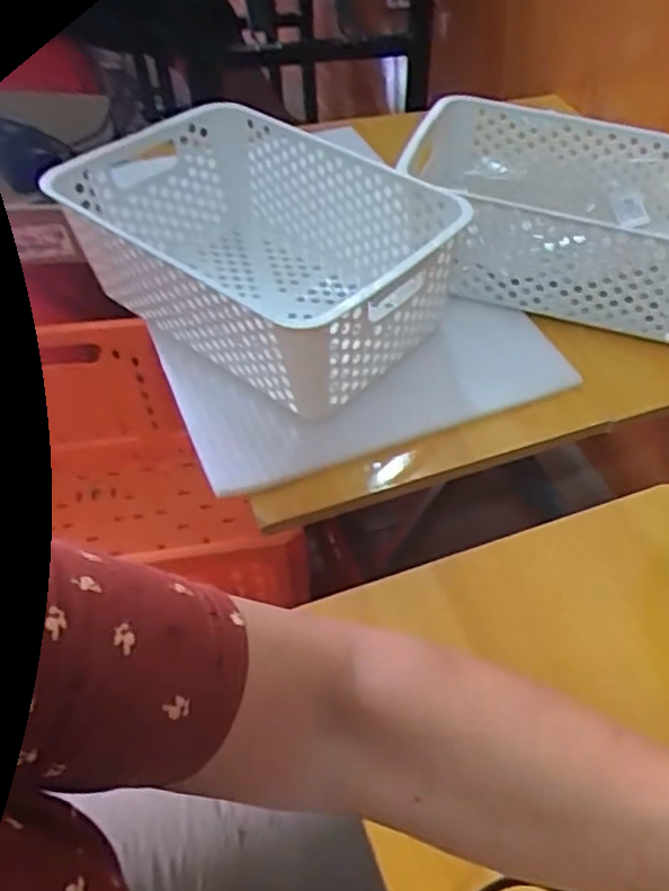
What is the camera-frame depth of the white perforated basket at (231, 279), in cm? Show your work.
Opposite edges: (50, 169), (436, 328)
True size parallel to the image plane ~ 35.1 cm
Apparent size = sqrt((436 - 50)**2 + (328 - 169)**2) = 417 px
Focal length ~ 740 px
Depth = focal length * true size / apparent size = 740 * 35.1 / 417 = 62.3 cm
